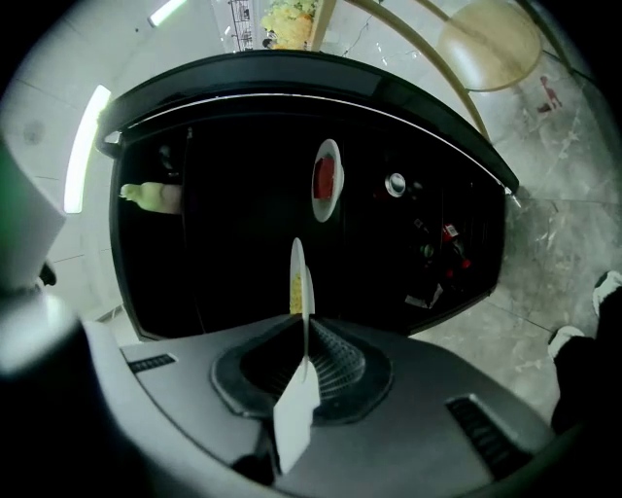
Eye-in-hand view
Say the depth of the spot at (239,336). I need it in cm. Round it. about 7 centimeters
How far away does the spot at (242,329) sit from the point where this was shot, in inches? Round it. about 3 inches
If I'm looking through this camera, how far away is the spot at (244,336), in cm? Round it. about 7 centimeters
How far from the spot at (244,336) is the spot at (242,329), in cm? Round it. about 1 centimeter
